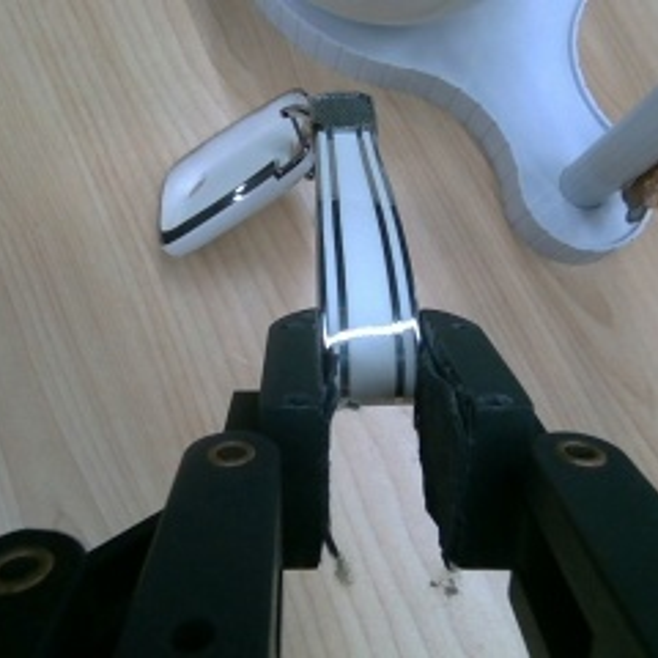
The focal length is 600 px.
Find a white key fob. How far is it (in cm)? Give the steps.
Location: (253, 160)
Endpoints: (214, 139), (258, 208)
Size in pixels = √((258 − 214)² + (208 − 139)²) = 82 px
Real size ≈ 3.0 cm
Distance = focal length × real size / size in pixels = 600 × 3.0 / 82 = 22.0 cm
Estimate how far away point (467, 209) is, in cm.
24.6
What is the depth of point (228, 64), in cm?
24.8
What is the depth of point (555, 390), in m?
0.234
